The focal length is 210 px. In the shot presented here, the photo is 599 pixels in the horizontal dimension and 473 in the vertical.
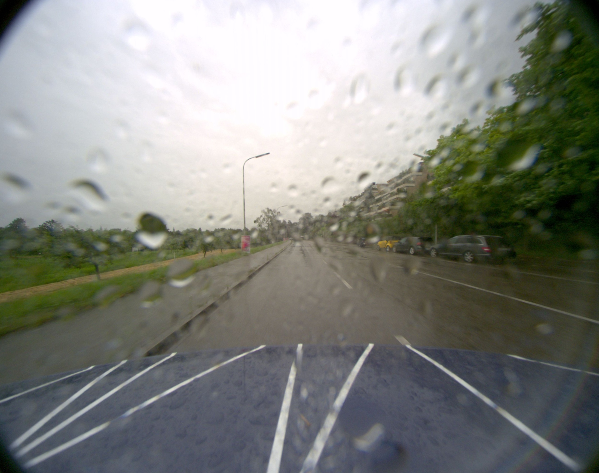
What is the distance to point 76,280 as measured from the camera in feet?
78.6

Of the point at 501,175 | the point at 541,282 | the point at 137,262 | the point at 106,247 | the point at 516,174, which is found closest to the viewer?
the point at 541,282

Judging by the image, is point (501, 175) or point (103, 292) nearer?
point (103, 292)

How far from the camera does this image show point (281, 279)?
840 cm

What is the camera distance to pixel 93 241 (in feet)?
54.5

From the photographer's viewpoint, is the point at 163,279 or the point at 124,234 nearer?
the point at 163,279

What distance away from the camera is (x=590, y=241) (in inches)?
492

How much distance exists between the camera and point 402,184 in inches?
2061

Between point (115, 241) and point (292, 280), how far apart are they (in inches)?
741

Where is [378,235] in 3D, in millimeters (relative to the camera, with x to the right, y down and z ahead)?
(11089, -494, 29833)

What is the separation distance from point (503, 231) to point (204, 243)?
3964cm

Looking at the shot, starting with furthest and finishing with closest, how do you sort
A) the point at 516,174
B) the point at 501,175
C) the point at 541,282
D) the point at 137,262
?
1. the point at 137,262
2. the point at 501,175
3. the point at 516,174
4. the point at 541,282

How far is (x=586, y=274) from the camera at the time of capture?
8134 mm

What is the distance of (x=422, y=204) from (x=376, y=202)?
155 ft

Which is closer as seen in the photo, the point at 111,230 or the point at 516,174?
the point at 516,174

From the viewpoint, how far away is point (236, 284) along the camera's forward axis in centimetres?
731

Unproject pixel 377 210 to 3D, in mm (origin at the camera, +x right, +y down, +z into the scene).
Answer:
(22010, -8099, 60255)

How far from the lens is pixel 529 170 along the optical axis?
8999mm

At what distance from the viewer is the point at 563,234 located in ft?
44.3

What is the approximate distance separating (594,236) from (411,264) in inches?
449

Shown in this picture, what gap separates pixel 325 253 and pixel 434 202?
1098cm

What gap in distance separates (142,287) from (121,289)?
1.48 ft

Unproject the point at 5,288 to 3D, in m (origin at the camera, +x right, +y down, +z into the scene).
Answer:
(-29.38, 4.94, 20.91)
